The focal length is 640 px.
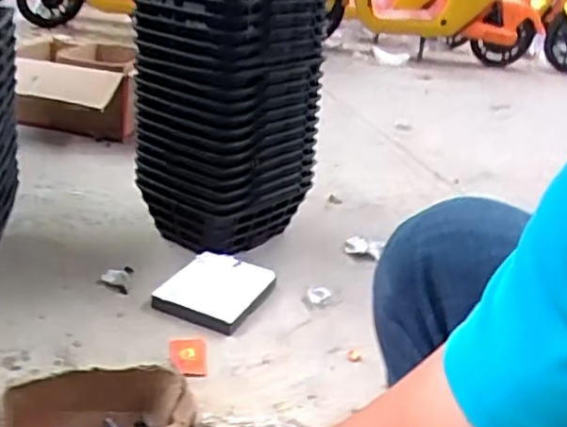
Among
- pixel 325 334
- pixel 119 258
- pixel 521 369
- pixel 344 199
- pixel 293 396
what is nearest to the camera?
pixel 521 369

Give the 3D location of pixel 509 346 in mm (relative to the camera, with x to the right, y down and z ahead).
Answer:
(91, 54, 262)

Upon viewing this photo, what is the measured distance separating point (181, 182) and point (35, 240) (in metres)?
0.329

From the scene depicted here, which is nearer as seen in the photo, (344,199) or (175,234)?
(175,234)

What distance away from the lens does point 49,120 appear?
1.846m

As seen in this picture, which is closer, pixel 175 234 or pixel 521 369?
pixel 521 369

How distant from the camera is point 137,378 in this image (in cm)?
80.0

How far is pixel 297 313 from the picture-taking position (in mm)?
1135

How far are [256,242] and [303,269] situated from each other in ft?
0.416

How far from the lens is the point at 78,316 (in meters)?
1.021

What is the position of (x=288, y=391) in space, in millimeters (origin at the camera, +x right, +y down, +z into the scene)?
(6, 258, 928)

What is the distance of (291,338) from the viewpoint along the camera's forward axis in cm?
105.0

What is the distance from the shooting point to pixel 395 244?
42.0 centimetres

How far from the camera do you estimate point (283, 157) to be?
4.173 feet

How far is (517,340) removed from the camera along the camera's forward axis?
10.24 inches

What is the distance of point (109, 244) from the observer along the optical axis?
129.6cm

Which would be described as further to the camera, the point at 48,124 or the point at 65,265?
the point at 48,124

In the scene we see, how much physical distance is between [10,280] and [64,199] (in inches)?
15.40

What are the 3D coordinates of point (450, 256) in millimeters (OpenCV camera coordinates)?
(99, 26, 385)

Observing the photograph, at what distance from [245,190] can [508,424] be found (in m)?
0.978

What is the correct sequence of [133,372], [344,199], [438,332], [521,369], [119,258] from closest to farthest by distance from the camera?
[521,369], [438,332], [133,372], [119,258], [344,199]

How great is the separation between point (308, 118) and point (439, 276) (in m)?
0.968

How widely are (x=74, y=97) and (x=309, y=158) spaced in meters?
0.787
